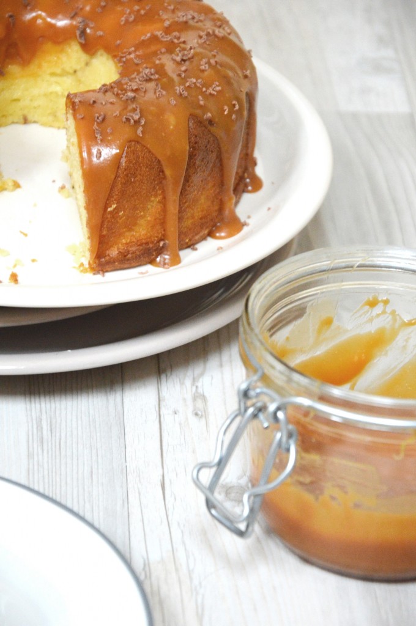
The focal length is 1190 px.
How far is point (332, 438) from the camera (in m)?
0.448
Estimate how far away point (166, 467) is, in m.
0.550
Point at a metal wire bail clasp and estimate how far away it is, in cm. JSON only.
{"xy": [222, 455], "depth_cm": 43.5}
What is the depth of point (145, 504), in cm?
53.0
